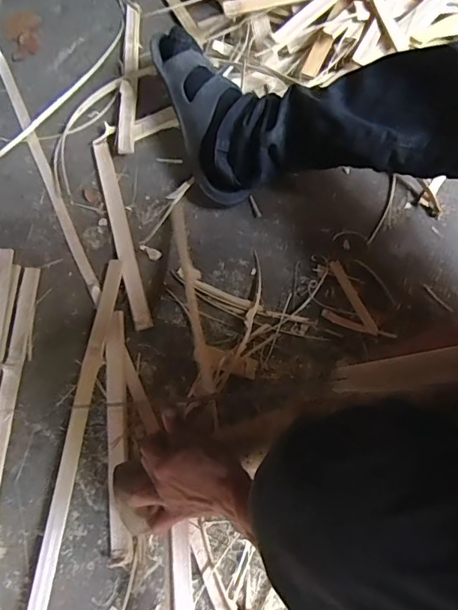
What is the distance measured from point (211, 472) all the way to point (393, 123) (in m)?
0.390

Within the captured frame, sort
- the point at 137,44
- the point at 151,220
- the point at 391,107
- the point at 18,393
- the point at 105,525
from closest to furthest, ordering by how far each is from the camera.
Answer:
the point at 391,107 < the point at 105,525 < the point at 18,393 < the point at 151,220 < the point at 137,44

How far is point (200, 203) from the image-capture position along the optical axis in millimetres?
653

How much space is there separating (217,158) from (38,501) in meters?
0.470

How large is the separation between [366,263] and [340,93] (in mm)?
209

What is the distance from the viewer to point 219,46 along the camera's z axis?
707mm

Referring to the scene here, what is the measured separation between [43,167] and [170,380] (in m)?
0.375

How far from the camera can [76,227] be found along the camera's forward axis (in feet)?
2.157

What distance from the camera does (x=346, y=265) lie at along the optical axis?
597mm

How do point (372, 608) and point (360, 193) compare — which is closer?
point (372, 608)

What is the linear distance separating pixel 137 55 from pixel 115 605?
2.462 ft

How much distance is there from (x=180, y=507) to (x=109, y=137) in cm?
52.9

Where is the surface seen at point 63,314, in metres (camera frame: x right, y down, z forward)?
(-0.218, 0.013, 0.615)

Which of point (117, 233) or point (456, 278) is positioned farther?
point (117, 233)

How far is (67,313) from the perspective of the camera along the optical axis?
2.018 ft

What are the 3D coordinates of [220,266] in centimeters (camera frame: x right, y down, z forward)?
(-1.0, -5.1, 61.7)

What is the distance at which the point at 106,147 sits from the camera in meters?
0.687

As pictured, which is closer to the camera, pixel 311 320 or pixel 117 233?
pixel 311 320

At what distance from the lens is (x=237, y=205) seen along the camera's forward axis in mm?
642

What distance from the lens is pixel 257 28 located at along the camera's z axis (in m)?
0.698

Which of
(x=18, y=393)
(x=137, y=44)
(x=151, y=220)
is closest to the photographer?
(x=18, y=393)

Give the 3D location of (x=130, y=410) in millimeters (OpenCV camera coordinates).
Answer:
(-122, 131, 567)

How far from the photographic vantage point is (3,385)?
56.8cm
